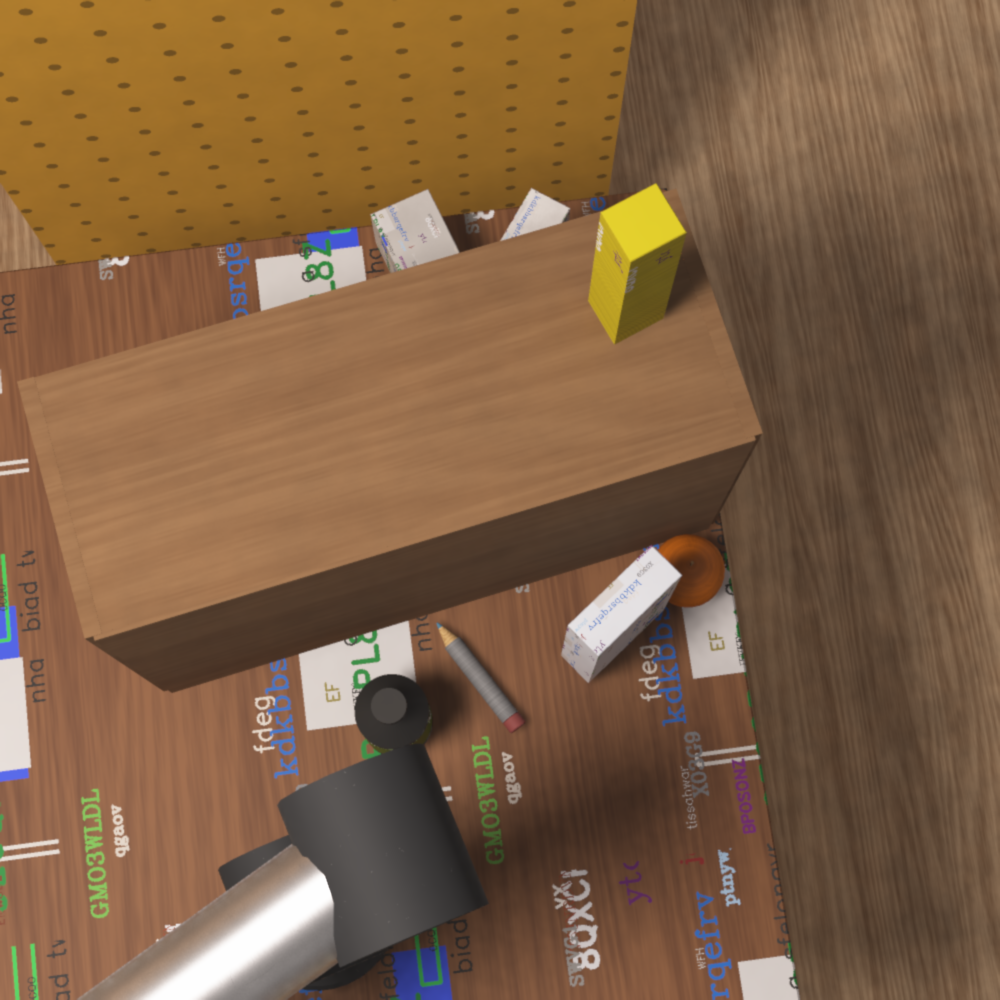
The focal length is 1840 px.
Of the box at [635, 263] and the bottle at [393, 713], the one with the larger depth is the bottle.
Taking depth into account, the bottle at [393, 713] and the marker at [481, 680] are 0.5 feet apart.
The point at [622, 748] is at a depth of 5.5 feet.
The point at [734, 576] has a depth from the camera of 8.3 feet.
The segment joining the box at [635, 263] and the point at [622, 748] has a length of 1.9 feet.
